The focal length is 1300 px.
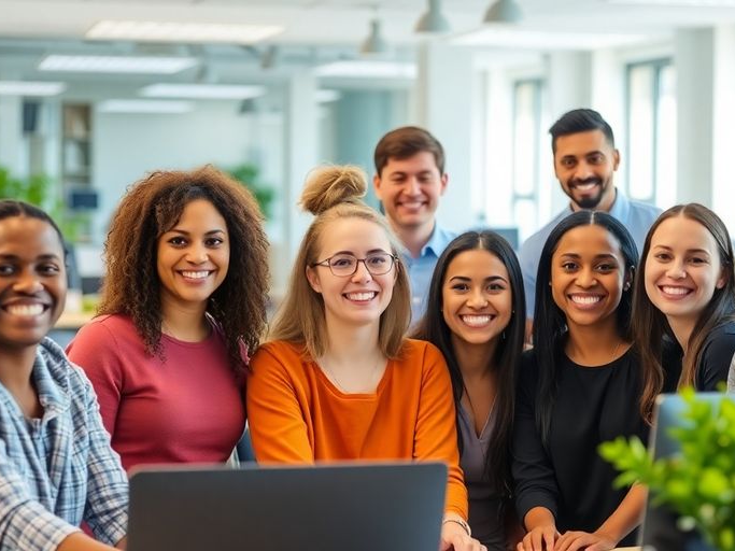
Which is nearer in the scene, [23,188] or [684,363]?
[684,363]

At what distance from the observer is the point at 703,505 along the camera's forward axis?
1355 mm

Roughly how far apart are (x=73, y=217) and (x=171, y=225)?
16.0 metres

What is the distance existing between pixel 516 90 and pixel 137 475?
12.3m

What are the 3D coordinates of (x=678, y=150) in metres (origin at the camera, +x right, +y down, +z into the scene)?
(2.24, -0.91, 9.27)

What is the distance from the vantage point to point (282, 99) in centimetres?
1874

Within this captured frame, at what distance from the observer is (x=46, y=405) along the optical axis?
200 cm

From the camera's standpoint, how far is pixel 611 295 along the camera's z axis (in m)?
2.82

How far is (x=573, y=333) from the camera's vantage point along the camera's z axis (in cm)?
288

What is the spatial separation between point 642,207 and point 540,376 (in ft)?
4.92

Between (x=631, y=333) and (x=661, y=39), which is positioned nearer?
(x=631, y=333)

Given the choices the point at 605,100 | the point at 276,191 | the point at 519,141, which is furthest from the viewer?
the point at 276,191

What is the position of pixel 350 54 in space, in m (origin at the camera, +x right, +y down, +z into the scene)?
(-0.16, -2.13, 12.49)

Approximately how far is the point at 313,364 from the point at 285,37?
25.4 ft

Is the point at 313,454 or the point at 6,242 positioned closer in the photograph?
the point at 6,242

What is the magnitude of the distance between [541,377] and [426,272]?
1.35 meters

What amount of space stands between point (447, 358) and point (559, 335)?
26cm

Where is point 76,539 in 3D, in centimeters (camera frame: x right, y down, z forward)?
(-42, 38, 187)

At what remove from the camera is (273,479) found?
1.69 meters

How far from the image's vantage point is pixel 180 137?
19944 mm

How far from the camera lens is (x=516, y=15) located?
6.77m

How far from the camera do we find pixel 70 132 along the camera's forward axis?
18923 mm

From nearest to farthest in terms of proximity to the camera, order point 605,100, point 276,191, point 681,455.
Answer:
1. point 681,455
2. point 605,100
3. point 276,191
